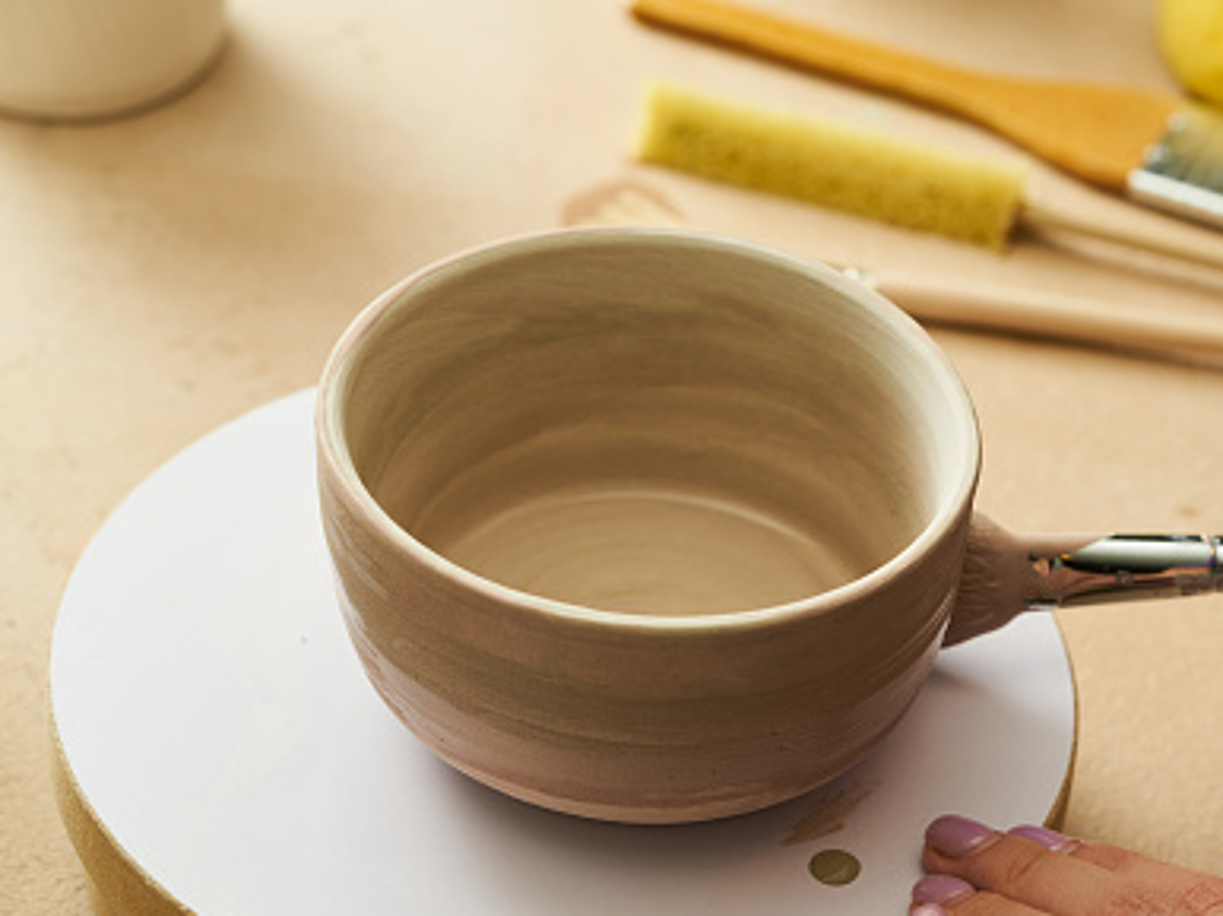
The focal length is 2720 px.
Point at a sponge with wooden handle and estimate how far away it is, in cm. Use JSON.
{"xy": [885, 179], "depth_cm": 70.2}
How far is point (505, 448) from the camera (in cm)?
52.1
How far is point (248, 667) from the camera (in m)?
0.491
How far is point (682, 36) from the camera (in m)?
0.772
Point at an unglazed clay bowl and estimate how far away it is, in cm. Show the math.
Location: (641, 515)
Endpoints: (318, 464), (958, 572)
Span in pixels = √((958 - 318)² + (572 - 464)²) = 649 px
True span ≈ 11.8 cm
Distance = focal length · true span / span in pixels = 2720 · 11.8 / 649 = 49.5 cm
